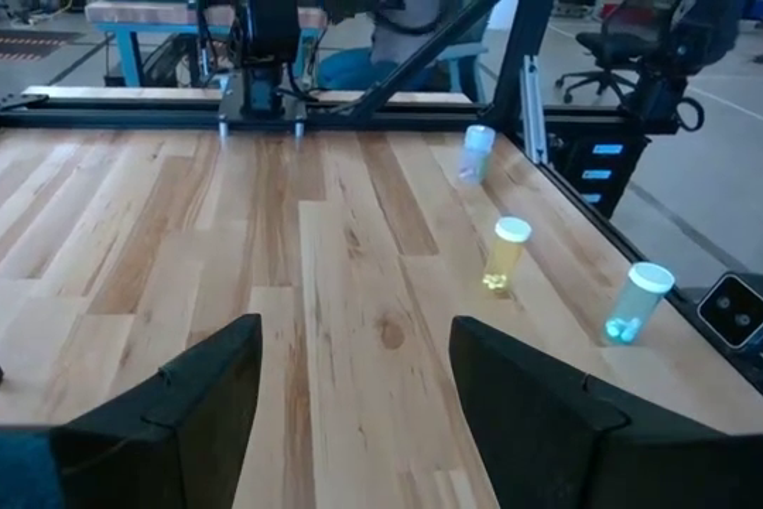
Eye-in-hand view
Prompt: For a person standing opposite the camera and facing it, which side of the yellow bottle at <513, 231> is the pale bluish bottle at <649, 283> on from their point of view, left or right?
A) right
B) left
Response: B

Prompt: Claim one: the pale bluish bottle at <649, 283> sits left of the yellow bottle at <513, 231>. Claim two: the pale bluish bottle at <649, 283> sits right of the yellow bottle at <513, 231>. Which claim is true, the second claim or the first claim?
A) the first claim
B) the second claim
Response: B

